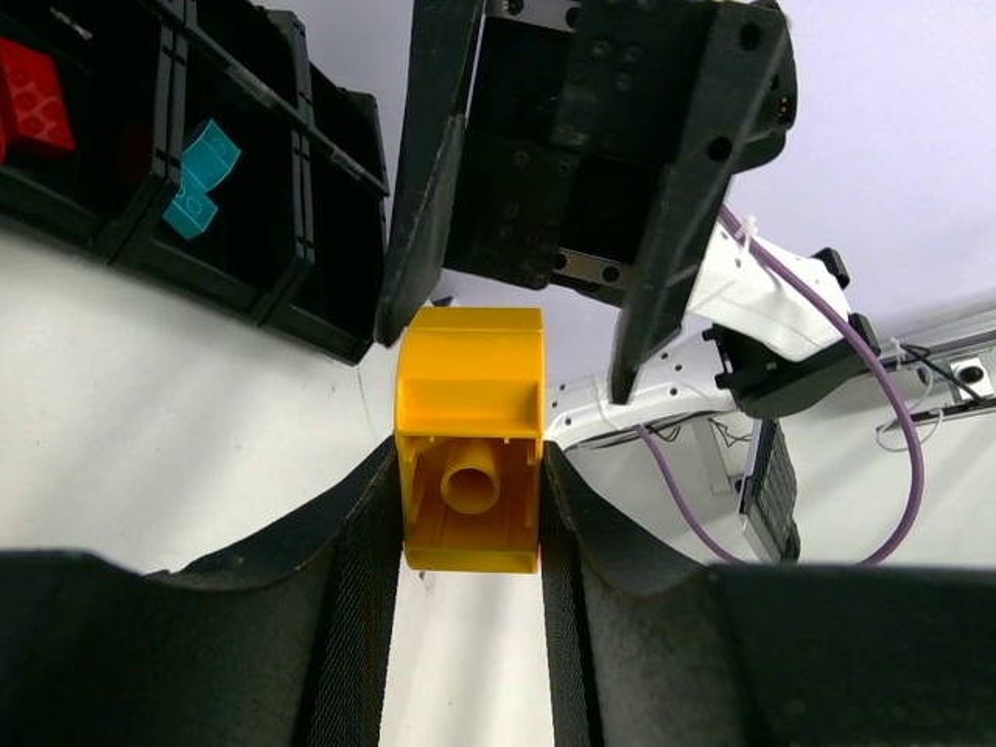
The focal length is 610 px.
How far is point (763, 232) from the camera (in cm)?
75.6
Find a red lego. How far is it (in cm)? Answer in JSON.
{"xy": [31, 94], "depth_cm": 37.1}
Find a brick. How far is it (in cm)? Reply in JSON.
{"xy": [470, 436], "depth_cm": 12.6}
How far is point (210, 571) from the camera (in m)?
0.07
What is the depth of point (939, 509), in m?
1.12
